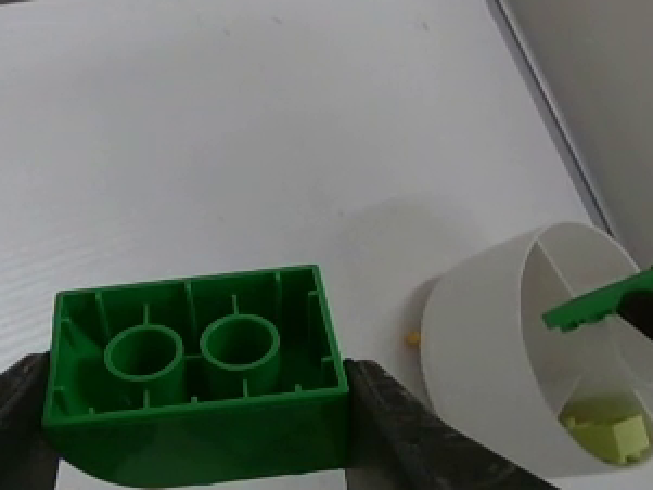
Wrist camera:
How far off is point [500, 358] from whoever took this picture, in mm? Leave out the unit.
477
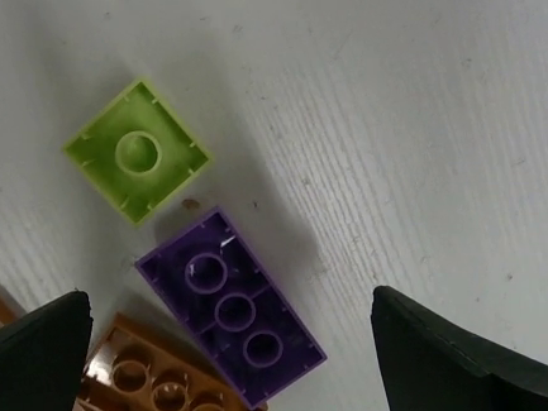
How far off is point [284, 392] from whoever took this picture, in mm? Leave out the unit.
188
